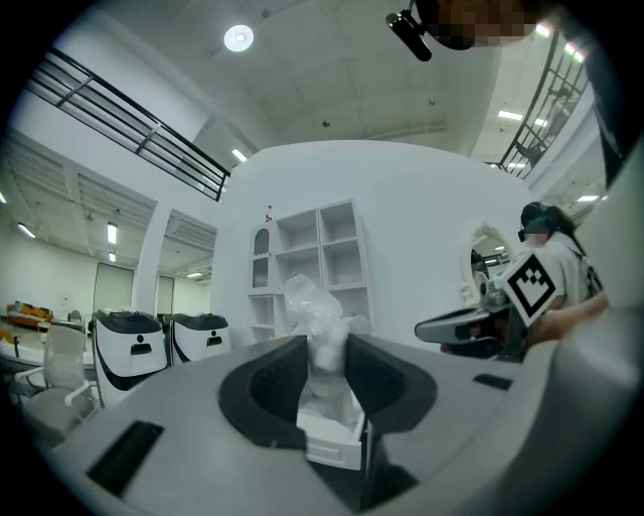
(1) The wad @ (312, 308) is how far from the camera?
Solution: The camera sees the wad @ (312, 308) at a depth of 11 cm.
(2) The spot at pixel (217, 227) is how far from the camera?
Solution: The camera sees the spot at pixel (217, 227) at a depth of 215 cm.
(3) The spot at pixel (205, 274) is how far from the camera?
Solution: The camera sees the spot at pixel (205, 274) at a depth of 421 cm.
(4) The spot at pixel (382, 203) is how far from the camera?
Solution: The camera sees the spot at pixel (382, 203) at a depth of 123 cm.
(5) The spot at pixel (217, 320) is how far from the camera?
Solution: The camera sees the spot at pixel (217, 320) at a depth of 126 cm.
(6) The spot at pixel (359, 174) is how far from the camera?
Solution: The camera sees the spot at pixel (359, 174) at a depth of 137 cm.
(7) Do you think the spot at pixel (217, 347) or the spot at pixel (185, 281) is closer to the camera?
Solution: The spot at pixel (217, 347) and the spot at pixel (185, 281) differ in depth, and the closer of them is the spot at pixel (217, 347).
